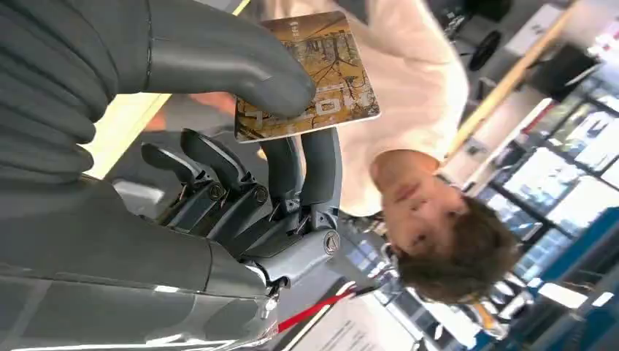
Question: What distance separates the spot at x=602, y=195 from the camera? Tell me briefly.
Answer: Depth: 3.93 m.

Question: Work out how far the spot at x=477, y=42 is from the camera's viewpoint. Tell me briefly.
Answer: Roughly 2.61 m from the viewpoint.

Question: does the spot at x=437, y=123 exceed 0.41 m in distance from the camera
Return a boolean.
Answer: true

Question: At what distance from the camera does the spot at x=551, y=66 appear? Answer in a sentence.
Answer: I'd say 2.46 m.

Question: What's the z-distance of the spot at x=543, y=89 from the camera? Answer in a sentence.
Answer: The depth is 2.45 m.

